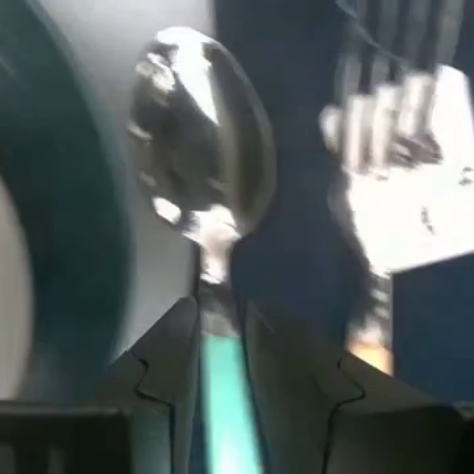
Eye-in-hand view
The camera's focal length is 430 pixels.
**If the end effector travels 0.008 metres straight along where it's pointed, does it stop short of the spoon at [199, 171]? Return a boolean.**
True

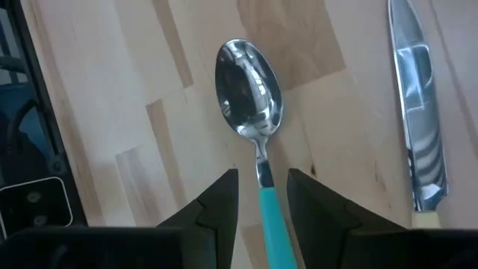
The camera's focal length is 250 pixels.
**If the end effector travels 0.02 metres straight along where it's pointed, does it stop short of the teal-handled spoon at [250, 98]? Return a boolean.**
True

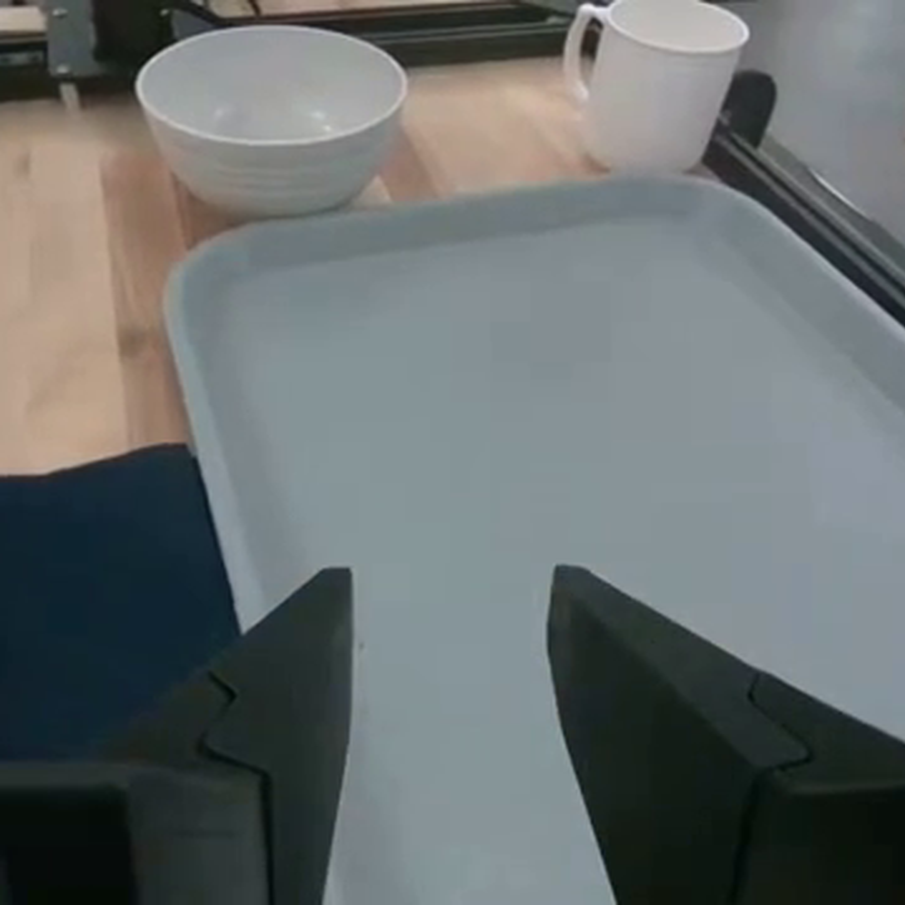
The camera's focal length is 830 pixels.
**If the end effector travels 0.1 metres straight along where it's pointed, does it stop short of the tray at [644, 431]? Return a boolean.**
True

